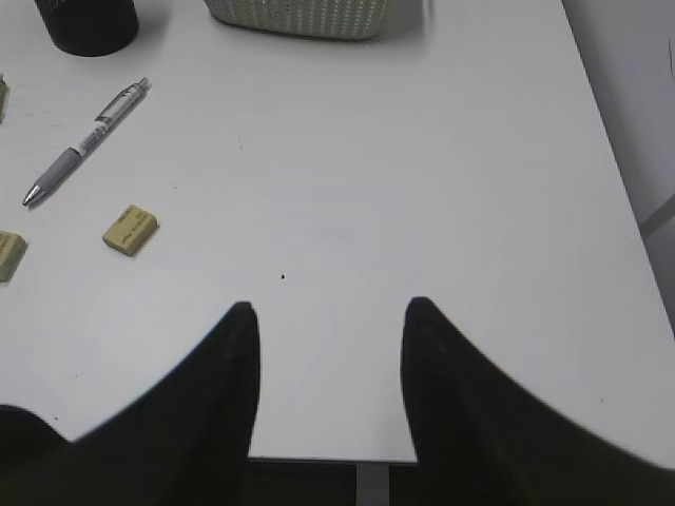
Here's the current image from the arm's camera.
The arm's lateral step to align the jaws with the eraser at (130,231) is 5.3 inches to the left.
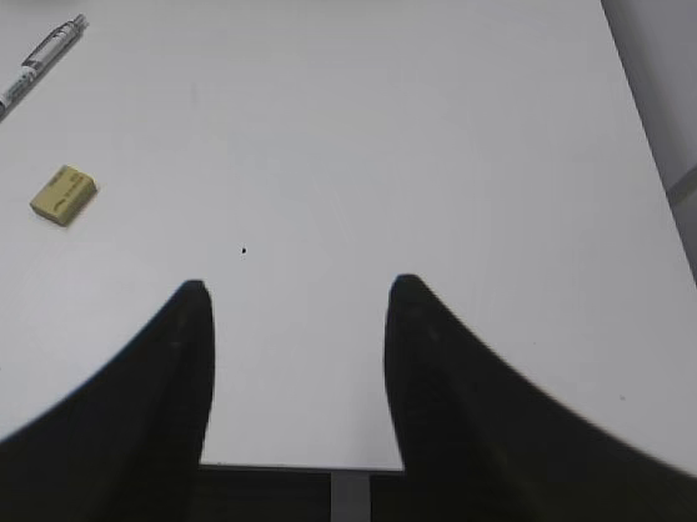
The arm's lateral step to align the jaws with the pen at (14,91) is 7.0 inches to the left.
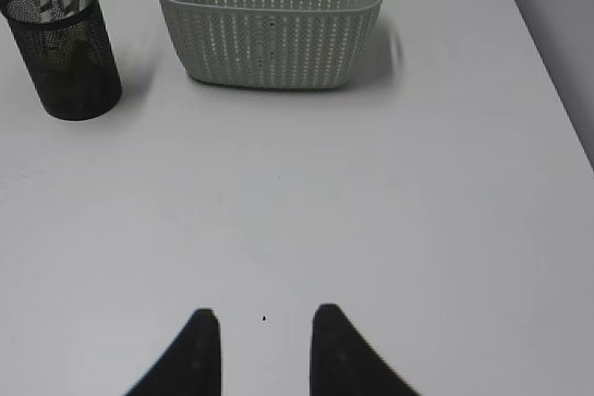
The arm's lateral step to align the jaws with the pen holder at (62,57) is 6.4 inches to the left.
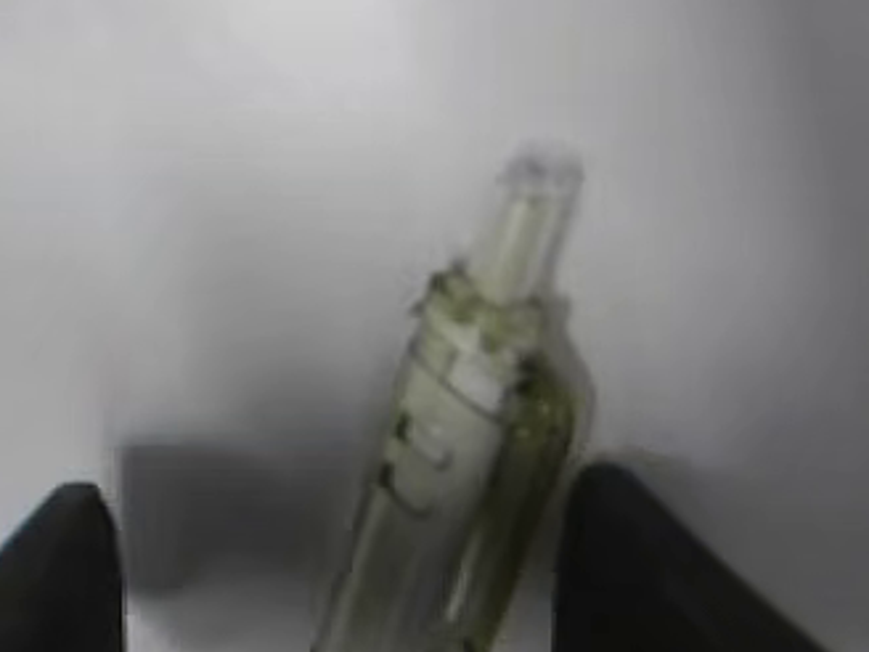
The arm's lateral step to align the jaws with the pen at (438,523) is 0.3 inches to the right.
